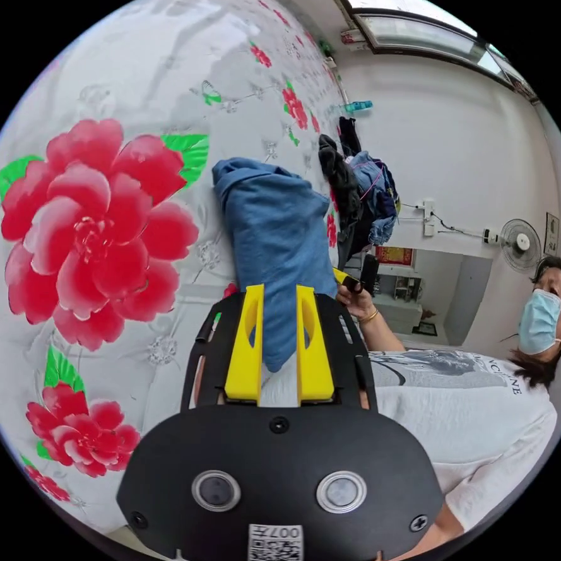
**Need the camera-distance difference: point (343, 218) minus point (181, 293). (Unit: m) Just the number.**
0.563

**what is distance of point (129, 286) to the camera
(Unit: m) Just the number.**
0.131

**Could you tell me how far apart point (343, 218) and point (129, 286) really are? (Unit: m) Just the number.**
0.797

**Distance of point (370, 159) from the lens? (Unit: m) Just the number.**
0.836

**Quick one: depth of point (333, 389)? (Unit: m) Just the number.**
0.061

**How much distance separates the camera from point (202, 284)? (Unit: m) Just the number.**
0.203

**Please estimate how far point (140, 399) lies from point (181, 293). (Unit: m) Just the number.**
0.132

